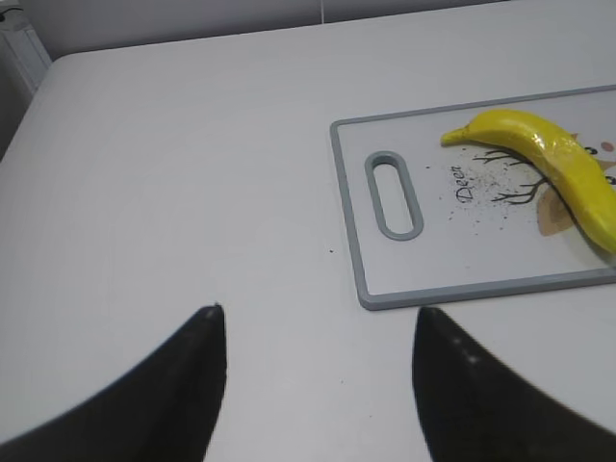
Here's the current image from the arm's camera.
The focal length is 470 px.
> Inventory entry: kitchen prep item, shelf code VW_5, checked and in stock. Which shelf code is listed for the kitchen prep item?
The listed shelf code is VW_5.
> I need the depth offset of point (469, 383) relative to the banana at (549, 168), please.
About -33.7 cm.
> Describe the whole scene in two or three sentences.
A yellow banana rests on a light cutting board with a grey rim and a grey-edged handle slot. The board lies on a mostly bare white tabletop. Two dark, blurry gripper fingers reach in from the bottom edge of the photo.
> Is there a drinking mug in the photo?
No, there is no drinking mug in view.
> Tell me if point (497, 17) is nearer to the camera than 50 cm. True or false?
False
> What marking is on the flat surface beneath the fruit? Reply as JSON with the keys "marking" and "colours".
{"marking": "a branch-like printed design with a tan patch", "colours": ["black", "tan"]}
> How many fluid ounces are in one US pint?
16 fluid ounces
